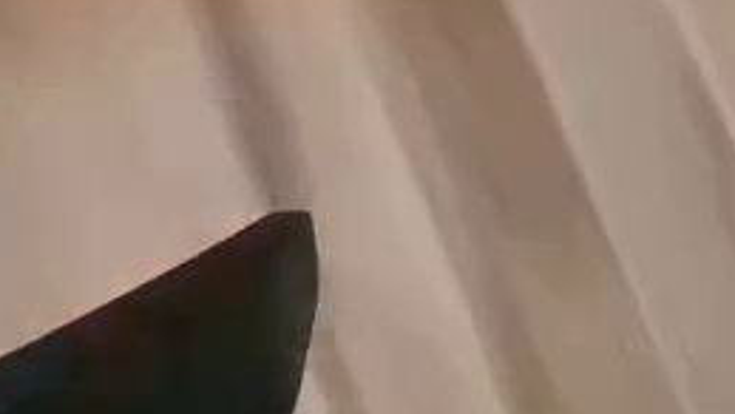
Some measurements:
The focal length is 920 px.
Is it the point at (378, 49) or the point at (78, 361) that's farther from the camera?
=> The point at (378, 49)
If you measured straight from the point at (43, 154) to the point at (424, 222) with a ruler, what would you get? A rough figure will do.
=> 12cm
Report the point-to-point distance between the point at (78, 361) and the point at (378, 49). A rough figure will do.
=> 21cm
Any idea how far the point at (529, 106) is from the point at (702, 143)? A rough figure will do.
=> 5cm
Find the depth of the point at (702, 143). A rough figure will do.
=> 26cm
